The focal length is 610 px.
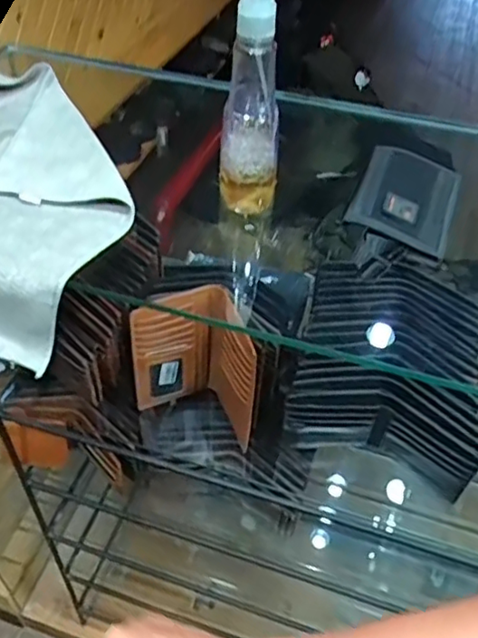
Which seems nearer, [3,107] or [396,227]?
[396,227]

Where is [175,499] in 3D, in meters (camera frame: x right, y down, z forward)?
(-0.094, 0.265, 0.896)

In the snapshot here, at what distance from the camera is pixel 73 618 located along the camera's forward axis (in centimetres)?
135.2

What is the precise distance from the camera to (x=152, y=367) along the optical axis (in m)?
0.704

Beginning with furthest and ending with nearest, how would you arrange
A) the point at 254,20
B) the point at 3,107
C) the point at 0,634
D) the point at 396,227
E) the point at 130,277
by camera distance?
the point at 0,634 > the point at 130,277 > the point at 3,107 > the point at 396,227 > the point at 254,20

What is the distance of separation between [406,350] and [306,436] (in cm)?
15.6

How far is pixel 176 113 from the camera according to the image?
2.055 metres

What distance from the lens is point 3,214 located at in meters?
0.543

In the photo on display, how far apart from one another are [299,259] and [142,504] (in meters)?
0.431

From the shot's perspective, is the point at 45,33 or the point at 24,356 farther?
the point at 45,33

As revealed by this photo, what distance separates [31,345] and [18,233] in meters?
0.106

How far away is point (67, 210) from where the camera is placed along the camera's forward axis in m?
0.552

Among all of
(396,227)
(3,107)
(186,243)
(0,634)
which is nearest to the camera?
(396,227)

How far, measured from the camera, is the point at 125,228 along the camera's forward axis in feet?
1.753

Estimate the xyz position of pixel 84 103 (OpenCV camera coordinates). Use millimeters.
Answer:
(-530, -738, 2053)

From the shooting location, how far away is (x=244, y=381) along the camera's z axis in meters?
0.643

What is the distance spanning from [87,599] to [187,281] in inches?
35.04

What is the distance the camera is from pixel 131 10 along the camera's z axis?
6.511 ft

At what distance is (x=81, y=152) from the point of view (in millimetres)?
602

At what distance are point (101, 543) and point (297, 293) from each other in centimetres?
54.3

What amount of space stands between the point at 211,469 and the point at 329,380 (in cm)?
24.5

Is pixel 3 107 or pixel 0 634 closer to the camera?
pixel 3 107

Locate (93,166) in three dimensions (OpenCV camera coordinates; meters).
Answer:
(-0.142, -0.149, 0.588)
